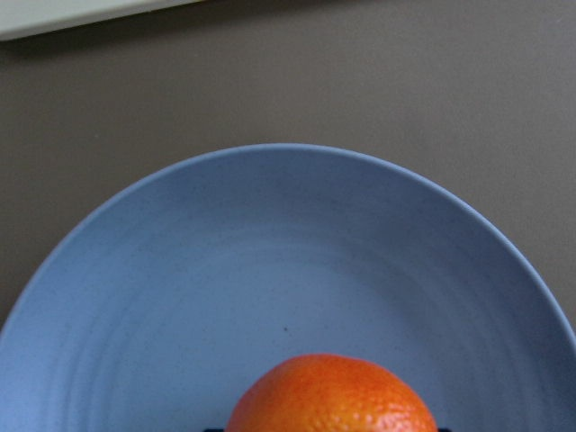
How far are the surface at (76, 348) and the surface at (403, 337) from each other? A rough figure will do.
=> 14cm.
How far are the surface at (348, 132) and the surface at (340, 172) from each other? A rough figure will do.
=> 4cm.
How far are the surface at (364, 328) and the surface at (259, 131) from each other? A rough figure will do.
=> 10cm.
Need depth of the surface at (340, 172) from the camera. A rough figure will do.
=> 17cm.
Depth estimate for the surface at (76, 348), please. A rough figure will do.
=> 17cm.
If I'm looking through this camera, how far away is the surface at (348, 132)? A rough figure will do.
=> 20cm.
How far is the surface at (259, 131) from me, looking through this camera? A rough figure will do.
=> 20cm.
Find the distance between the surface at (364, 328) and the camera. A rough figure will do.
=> 18cm.
